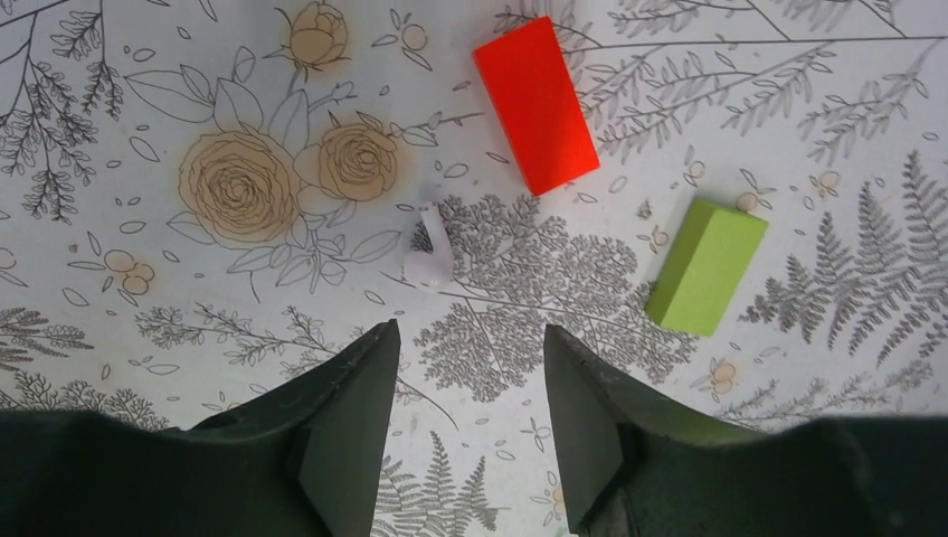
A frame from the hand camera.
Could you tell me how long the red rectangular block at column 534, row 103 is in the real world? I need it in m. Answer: About 0.050 m.
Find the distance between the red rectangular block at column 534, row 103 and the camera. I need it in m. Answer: About 0.150 m.
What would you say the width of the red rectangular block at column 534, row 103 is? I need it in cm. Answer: About 2.5 cm.
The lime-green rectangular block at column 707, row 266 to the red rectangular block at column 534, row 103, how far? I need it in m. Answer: About 0.090 m.
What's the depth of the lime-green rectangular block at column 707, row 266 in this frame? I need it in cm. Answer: About 18.0 cm.
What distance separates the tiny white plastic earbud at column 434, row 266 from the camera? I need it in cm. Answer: About 17.5 cm.
